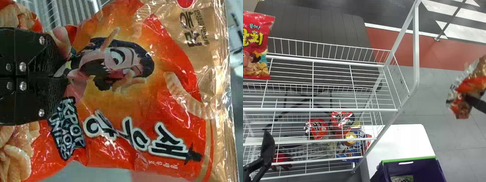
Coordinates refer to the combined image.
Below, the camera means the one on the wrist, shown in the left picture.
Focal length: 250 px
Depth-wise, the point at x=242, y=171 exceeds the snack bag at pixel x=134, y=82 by 349 centimetres.
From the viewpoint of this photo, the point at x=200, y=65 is 15 centimetres away.
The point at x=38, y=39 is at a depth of 15 centimetres.
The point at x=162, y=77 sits 15 centimetres from the camera.
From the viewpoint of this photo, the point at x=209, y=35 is 15 centimetres away.
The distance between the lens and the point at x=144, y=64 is 15 centimetres.
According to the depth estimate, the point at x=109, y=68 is 16 centimetres from the camera.
